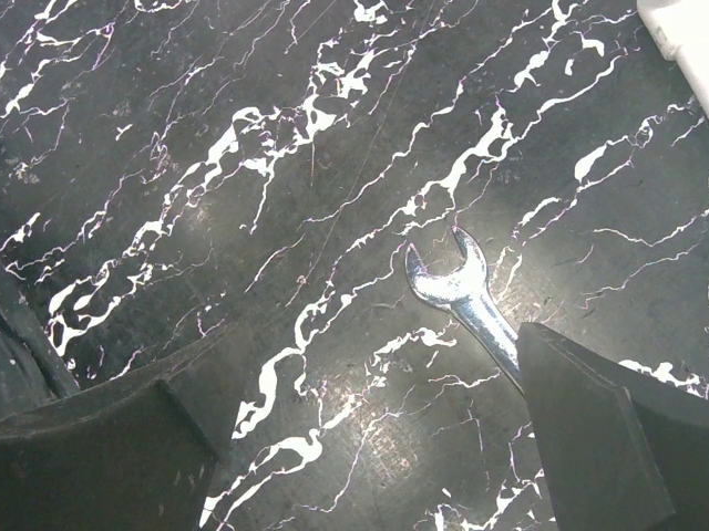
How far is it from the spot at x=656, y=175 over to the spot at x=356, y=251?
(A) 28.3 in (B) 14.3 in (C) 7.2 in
C
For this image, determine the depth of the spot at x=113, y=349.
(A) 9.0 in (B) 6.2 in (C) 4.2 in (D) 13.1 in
D
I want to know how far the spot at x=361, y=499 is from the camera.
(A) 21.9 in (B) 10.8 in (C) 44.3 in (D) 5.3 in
B
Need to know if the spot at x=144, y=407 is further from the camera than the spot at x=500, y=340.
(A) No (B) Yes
A
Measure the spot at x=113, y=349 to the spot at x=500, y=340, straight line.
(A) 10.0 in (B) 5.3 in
A
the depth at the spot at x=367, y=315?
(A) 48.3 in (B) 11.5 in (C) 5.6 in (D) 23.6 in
B
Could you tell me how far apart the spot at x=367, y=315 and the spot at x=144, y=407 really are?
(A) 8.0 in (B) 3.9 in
A
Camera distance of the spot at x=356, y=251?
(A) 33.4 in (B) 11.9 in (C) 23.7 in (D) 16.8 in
B
